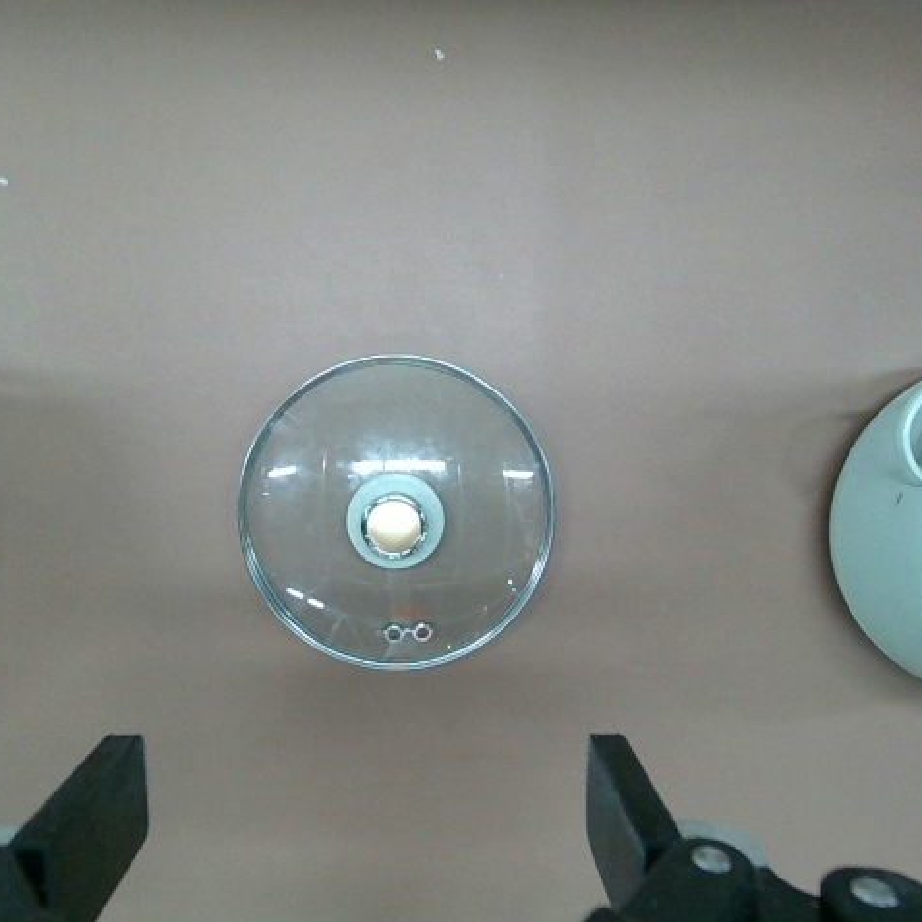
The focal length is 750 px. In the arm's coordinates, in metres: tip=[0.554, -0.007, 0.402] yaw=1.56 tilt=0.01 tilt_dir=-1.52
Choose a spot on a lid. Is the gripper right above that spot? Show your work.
Lid: pixel (395, 497)
Where the gripper would land: (408, 514)
Offset right in the picture: about -0.009 m
Offset up in the picture: about 0.010 m
Picture right, in the arm's axes = (cos(yaw), sin(yaw)) = (cos(1.56), sin(1.56)) = (0.011, 1.000)
Picture up, in the arm's axes = (-sin(yaw), cos(yaw)) = (-1.000, 0.011)
Move = offset right * picture right + offset up * picture up = -0.009 * (0.011, 1.000) + 0.010 * (-1.000, 0.011) = (-0.010, -0.009) m
Goal = tip + move = (0.554, -0.007) + (-0.010, -0.009) = (0.544, -0.016) m
Length of the move = sqrt((-0.010)^2 + (-0.009)^2) = 0.013 m
Lined up (within 0.02 m)? 0.013 < 0.02, so yes
